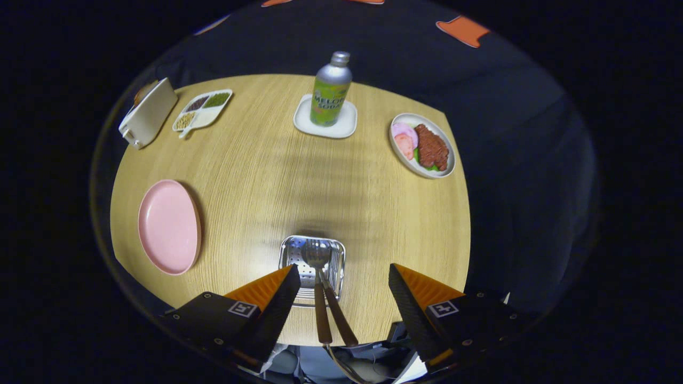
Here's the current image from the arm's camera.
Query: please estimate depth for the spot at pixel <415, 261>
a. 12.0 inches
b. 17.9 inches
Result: a.
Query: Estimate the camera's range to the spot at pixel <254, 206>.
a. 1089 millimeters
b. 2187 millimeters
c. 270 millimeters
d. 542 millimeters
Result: c.
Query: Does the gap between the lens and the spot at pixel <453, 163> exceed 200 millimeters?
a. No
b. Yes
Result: b.
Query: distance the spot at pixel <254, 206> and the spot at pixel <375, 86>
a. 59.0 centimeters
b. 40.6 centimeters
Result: a.
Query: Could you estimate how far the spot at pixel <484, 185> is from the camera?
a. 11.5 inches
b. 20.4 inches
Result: b.
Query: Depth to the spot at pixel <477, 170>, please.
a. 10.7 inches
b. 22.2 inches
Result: b.
